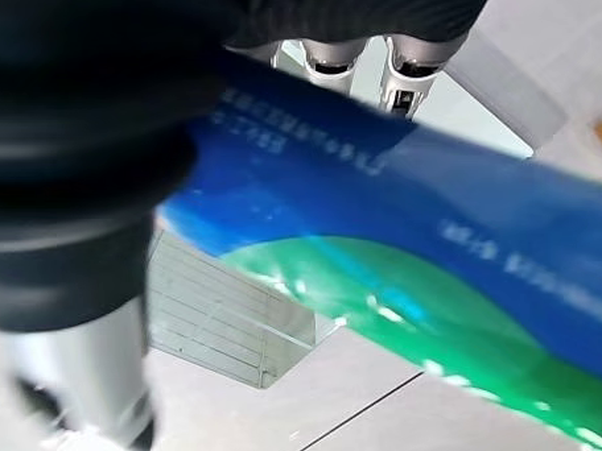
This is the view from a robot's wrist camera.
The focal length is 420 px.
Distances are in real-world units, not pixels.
measured distance point 392,281 to point 106,160: 62 millimeters
closer: point 201,185 or point 106,160: point 106,160
point 214,119 depth (from camera): 97 millimeters
distance point 214,119 to point 201,185: 15 millimeters
point 563,265 depth from viewpoint: 87 millimeters
point 131,326 z-depth: 80 millimeters
point 392,281 depth: 92 millimeters
point 279,77 depth: 94 millimeters
